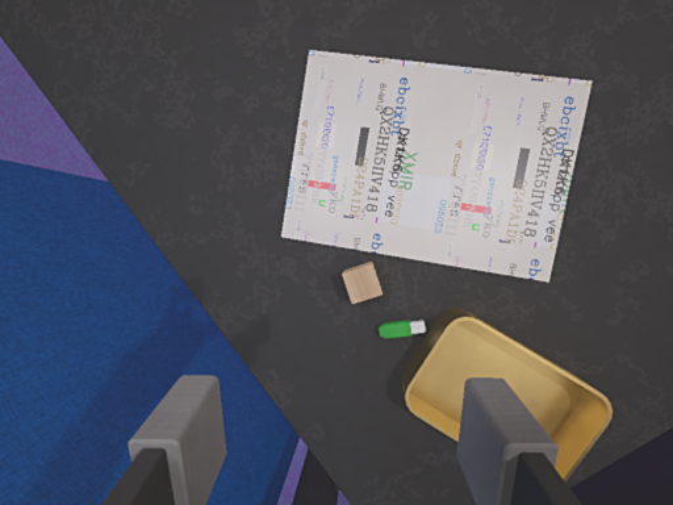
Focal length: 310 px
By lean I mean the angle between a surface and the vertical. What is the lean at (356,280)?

90 degrees.

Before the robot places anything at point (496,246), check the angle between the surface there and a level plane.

0 degrees.

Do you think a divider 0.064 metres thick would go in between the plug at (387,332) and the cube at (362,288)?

Nope.

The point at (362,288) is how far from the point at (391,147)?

0.158 metres.

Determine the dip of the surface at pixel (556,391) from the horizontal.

0 degrees.

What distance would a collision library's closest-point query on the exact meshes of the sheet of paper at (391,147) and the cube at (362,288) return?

0.010 metres.

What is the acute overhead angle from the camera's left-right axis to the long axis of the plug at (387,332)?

9 degrees.

